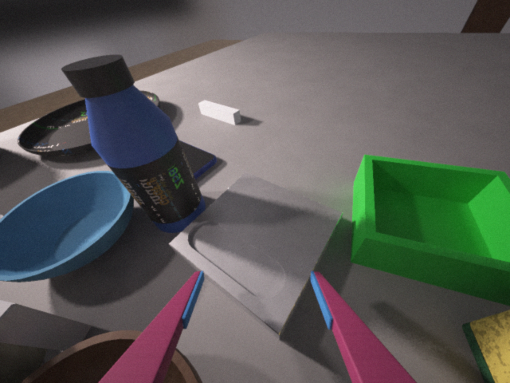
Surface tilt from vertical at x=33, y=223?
around 33°
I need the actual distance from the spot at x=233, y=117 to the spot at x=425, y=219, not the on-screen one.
around 26 cm
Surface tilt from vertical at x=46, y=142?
around 76°
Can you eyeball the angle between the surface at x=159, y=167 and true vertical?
around 0°
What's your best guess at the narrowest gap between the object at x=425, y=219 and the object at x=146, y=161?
around 13 cm
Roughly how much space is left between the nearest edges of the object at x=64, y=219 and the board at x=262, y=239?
around 4 cm
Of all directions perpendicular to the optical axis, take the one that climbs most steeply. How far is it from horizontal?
around 44°
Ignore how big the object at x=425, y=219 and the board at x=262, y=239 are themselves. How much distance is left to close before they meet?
around 1 cm
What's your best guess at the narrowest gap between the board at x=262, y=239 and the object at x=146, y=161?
around 1 cm
